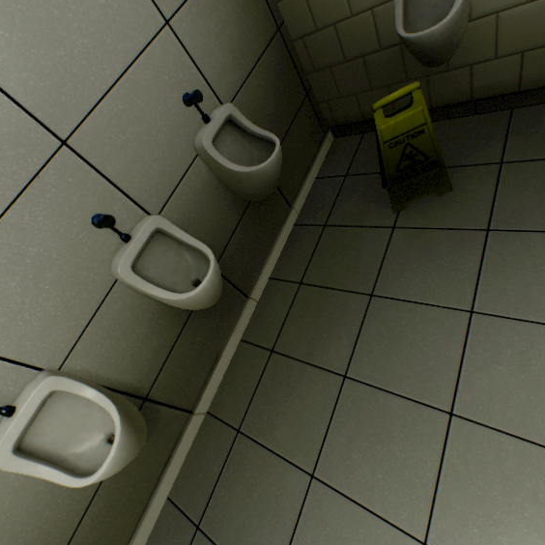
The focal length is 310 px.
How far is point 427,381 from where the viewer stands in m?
1.48

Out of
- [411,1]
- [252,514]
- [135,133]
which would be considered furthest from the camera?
[411,1]

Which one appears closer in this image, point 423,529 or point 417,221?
point 423,529

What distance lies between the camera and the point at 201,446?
73.7 inches

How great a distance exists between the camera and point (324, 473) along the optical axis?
1488 mm

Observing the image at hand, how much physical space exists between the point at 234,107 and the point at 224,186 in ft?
1.44

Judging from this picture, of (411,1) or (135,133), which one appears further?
(411,1)

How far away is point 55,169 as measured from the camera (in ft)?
3.94

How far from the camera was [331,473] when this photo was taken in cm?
147

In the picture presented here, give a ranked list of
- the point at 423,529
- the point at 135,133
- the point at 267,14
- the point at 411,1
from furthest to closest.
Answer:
1. the point at 267,14
2. the point at 411,1
3. the point at 135,133
4. the point at 423,529

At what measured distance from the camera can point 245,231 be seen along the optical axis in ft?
6.88

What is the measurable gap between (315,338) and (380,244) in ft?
2.40

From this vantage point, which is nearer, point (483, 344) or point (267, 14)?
point (483, 344)

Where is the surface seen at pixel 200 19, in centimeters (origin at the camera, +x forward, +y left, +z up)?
(163, 38, 134)

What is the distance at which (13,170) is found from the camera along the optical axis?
110 centimetres

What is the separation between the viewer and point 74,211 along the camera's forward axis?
1.27 metres

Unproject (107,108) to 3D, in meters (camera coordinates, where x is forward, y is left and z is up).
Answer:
(1.33, 0.72, 0.71)

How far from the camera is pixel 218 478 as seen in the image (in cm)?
172

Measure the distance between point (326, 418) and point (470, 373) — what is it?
0.71 metres

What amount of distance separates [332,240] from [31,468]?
6.46 feet

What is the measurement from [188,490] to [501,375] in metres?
1.73

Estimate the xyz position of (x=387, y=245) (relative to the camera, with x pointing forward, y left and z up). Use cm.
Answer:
(198, -72, 17)

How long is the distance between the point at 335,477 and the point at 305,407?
1.14 feet
